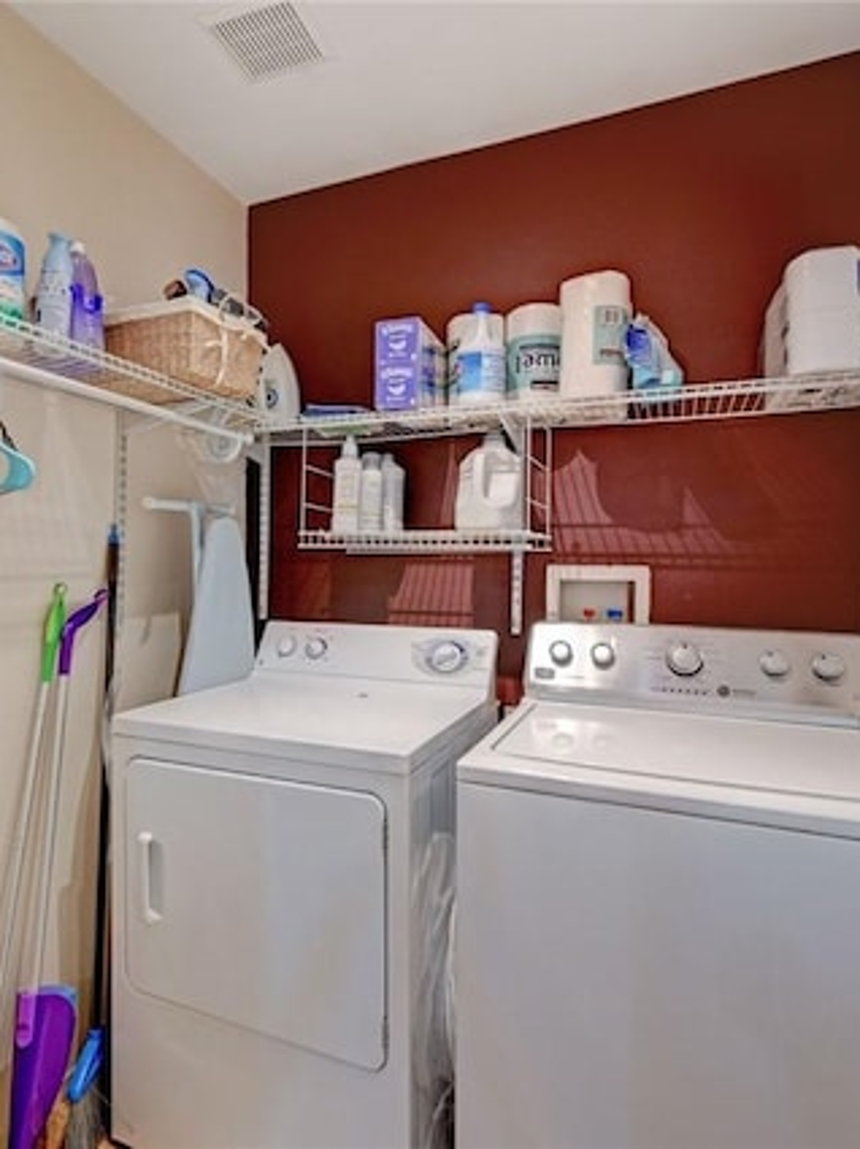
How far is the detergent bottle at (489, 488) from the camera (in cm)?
185.8
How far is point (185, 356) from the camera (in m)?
1.597
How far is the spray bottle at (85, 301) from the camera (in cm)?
149.3
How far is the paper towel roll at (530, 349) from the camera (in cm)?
180.0
